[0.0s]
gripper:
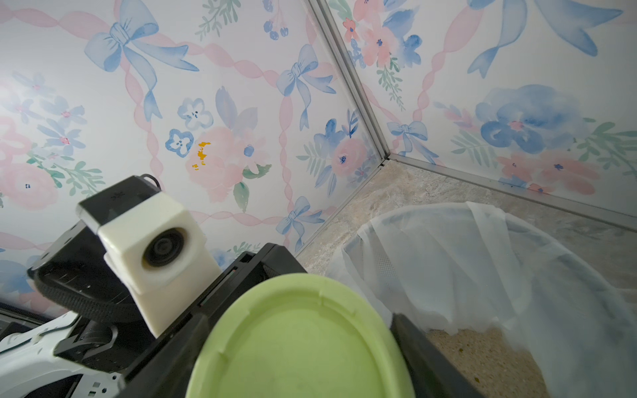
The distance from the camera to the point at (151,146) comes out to 51.8cm.
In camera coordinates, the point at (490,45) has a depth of 37.4cm.
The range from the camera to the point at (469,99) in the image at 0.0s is 46.5cm.
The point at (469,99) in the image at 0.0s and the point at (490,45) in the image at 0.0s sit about 10.7cm from each other.
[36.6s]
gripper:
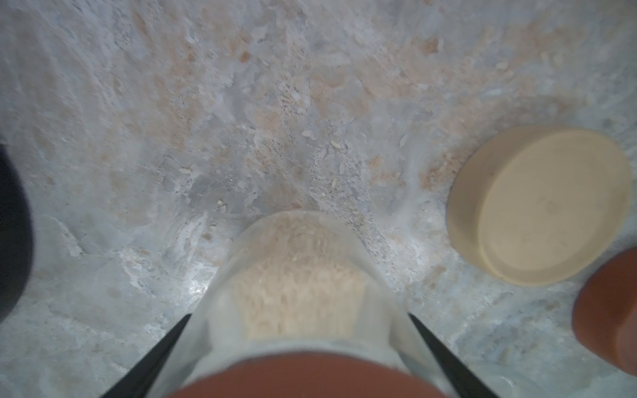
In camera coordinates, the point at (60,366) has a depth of 15.4cm.
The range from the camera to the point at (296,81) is 11.4cm.
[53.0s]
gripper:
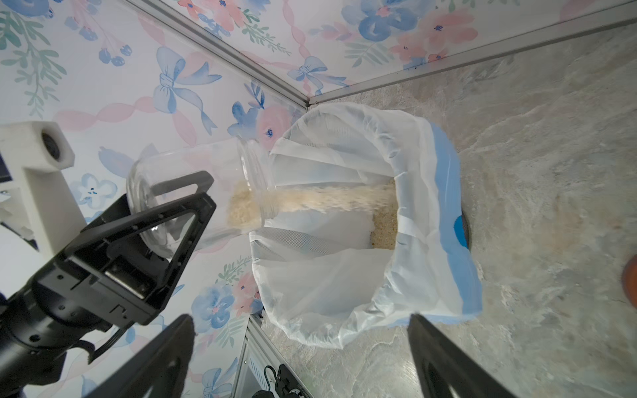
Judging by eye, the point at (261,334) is 71.8cm from the camera.
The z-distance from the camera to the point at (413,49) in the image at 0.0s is 48.6cm.
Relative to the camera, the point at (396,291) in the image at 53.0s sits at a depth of 15.9cm.
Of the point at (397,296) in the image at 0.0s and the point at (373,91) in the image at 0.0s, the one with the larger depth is the point at (373,91) in the image at 0.0s.
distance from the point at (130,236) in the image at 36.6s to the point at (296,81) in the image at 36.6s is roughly 12.7cm
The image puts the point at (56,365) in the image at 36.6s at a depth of 15.4cm.
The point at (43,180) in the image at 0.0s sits 45.8cm from the camera.
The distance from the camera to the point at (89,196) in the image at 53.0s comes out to 48.2cm.
